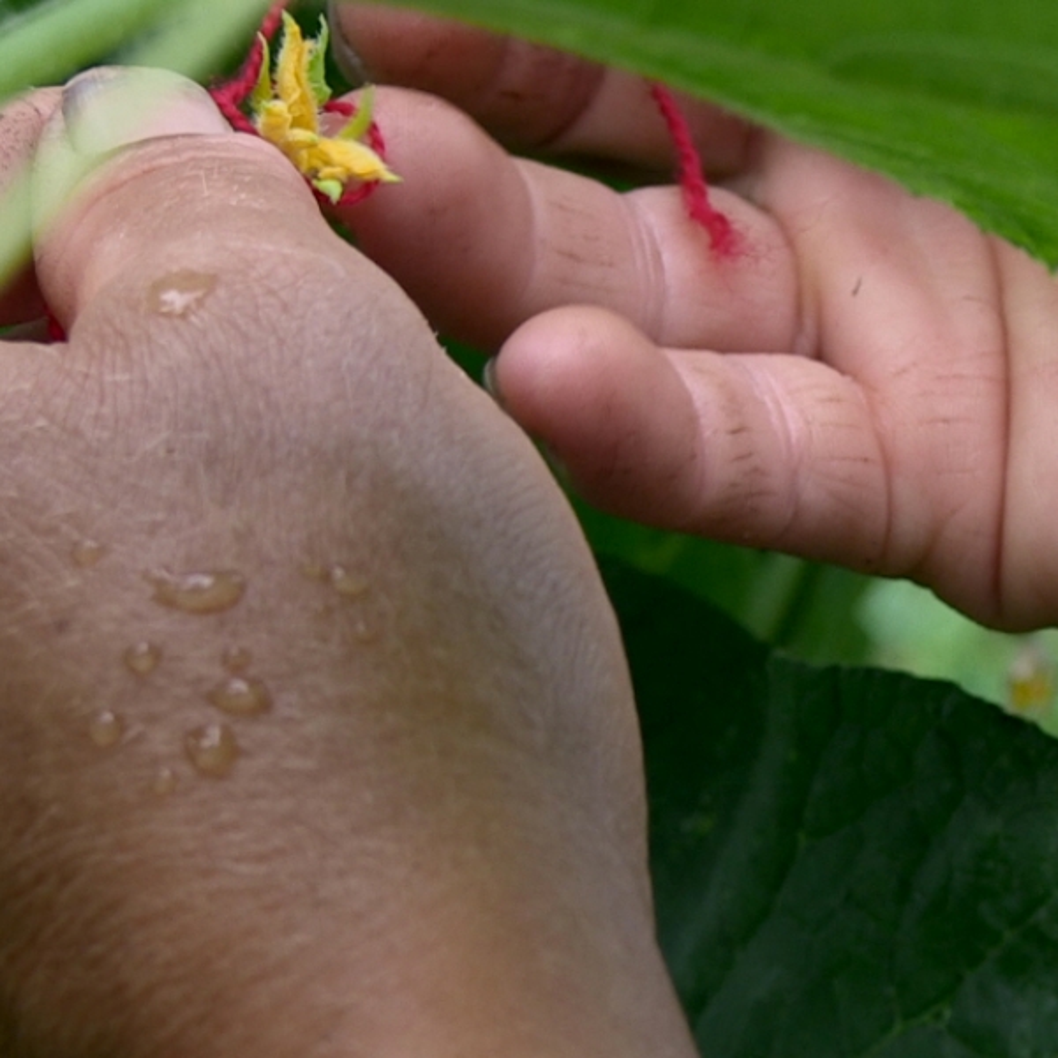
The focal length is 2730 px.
I need to know which of the red thread on finger located at (695, 178) and the yellow flower located at (302, 119) is farther from the camera.
Answer: the red thread on finger
